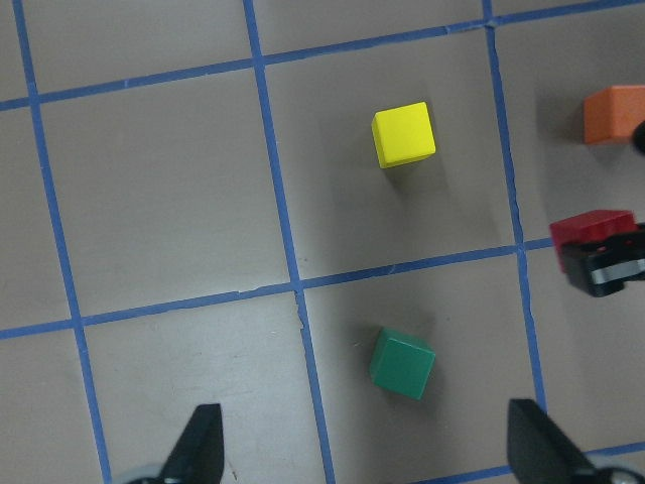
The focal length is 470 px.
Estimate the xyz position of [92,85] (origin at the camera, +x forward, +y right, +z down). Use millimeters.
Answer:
(487, -246, -163)

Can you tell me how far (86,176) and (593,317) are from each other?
0.562m

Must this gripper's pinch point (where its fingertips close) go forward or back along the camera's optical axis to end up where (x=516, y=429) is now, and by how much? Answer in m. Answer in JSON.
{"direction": "back", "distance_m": 0.022}

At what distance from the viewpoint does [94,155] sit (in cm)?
49.1

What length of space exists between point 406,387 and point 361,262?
134mm

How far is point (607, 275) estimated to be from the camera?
1.069ft

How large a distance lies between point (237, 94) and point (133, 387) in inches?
13.11

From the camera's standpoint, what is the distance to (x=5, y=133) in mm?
489

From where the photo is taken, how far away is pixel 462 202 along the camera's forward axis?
49.5 centimetres

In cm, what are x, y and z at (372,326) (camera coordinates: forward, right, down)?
(50.1, 4.9, 9.1)

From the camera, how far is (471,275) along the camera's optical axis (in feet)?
1.635

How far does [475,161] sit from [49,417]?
53.5 centimetres

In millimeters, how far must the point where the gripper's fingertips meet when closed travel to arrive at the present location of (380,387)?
361

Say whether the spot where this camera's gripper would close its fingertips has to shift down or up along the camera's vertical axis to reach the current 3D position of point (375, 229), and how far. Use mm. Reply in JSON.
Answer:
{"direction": "up", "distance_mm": 71}

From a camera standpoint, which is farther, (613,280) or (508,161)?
(508,161)

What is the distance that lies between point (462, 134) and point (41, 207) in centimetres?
45.1

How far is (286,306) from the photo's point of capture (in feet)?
1.638

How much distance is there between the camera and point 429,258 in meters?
0.497

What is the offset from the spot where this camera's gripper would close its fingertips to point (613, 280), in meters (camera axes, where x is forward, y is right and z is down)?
(0.165, 0.189, -0.031)

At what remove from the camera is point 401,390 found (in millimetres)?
459

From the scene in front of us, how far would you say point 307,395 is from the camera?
0.504 metres

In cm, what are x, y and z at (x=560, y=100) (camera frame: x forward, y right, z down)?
(49.0, 24.6, -14.8)

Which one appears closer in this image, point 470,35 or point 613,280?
point 613,280

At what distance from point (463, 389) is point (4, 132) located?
56.0 centimetres

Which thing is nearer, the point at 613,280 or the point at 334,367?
the point at 613,280
